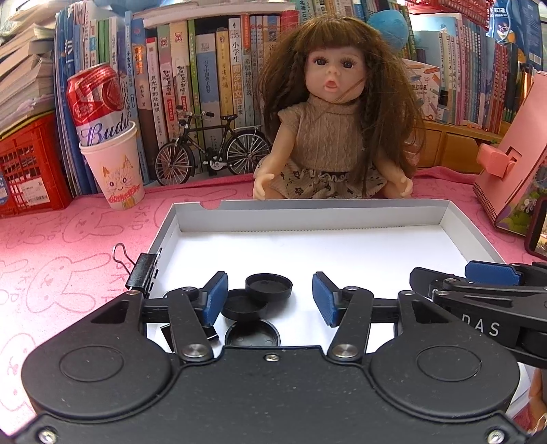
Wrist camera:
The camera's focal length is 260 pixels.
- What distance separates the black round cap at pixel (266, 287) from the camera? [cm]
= 17
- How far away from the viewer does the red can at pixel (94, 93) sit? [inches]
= 8
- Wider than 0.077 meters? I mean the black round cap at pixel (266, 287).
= no
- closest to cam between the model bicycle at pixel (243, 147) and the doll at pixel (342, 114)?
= doll
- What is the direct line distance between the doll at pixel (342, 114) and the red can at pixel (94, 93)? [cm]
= 28
